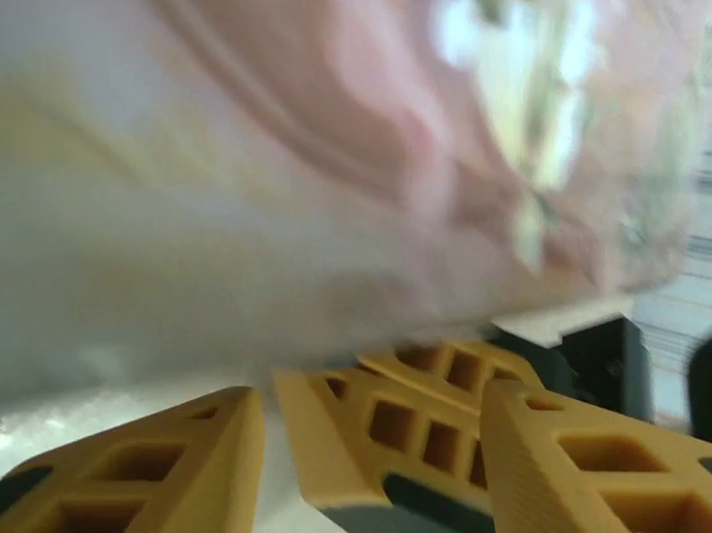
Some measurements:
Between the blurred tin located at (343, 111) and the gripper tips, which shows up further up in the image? the blurred tin located at (343, 111)
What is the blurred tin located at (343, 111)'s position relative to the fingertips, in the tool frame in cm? 1.0 left, 3.6 up, 8.5 forward
